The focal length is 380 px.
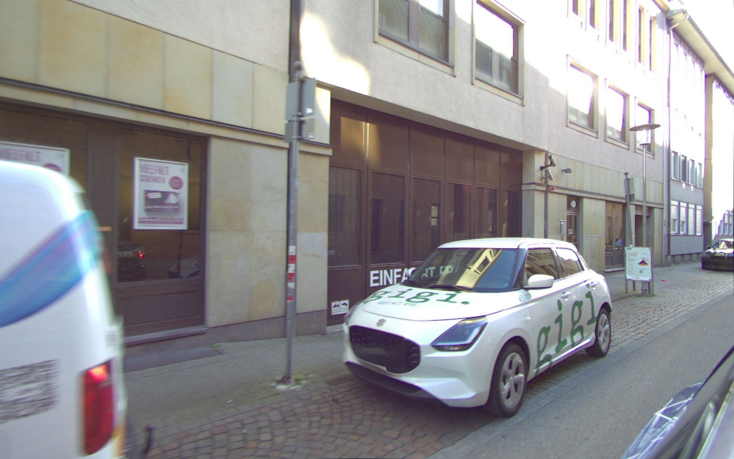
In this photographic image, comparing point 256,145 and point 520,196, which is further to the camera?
point 520,196

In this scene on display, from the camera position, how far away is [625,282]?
12.0 meters

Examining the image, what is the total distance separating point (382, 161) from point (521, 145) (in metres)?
5.39

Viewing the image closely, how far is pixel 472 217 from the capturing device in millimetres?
9739

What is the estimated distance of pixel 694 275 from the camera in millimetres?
14235

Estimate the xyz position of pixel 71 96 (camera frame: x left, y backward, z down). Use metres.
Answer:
(3.19, -4.17, -1.35)

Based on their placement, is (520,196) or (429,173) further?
(520,196)

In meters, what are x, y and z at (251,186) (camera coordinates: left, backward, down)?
(1.64, -5.63, -0.55)

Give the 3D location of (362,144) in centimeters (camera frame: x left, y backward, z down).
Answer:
(-1, -754, -154)

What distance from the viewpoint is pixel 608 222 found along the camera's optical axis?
14.0 m

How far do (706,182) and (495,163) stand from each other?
802 inches

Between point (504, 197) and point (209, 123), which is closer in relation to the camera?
point (209, 123)

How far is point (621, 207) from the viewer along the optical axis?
1576 cm

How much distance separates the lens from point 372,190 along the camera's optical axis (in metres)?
7.72

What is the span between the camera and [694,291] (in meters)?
10.2

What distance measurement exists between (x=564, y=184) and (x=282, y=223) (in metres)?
9.74

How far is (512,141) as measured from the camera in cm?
1054

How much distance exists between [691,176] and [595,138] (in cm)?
1166

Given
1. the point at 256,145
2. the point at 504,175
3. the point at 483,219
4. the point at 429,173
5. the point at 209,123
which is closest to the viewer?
the point at 209,123

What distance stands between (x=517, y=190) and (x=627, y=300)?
3940 mm

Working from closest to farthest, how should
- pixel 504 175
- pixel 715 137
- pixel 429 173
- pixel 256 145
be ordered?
pixel 256 145
pixel 429 173
pixel 504 175
pixel 715 137

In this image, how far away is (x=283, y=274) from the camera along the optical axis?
6011mm

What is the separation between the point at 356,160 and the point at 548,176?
7059 millimetres
